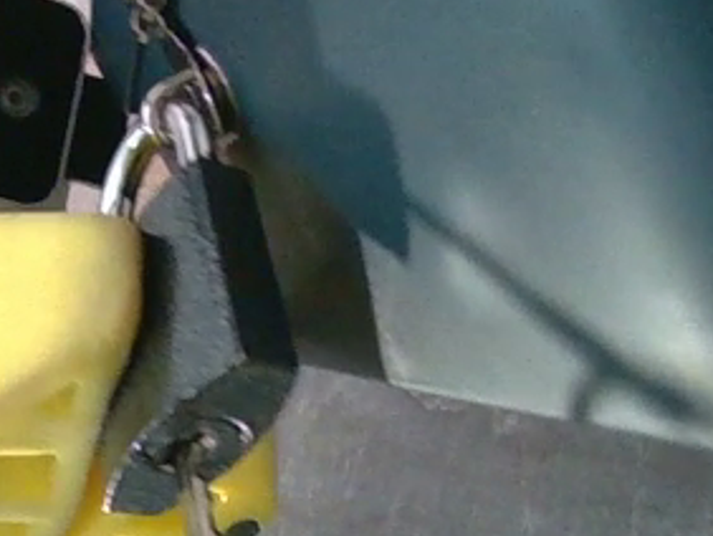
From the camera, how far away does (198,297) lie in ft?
0.322

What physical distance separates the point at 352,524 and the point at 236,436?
0.252m

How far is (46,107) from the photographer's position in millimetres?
185

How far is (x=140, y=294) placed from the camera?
107mm

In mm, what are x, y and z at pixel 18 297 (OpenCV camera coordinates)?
(-37, 3, 105)

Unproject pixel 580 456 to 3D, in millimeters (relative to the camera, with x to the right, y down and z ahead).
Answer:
(54, 46, 247)

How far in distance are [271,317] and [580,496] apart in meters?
0.165

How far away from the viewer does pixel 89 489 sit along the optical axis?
0.119 metres

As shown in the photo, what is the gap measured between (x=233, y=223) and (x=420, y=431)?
0.230m

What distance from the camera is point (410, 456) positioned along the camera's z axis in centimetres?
32.1

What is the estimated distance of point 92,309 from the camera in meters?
0.103

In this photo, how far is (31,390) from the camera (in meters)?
0.102

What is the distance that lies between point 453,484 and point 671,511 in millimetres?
87

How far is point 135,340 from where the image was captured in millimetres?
106

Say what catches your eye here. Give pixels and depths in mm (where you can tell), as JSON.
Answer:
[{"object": "padlock", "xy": [223, 307], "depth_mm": 94}, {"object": "blue tin", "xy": [633, 41]}]
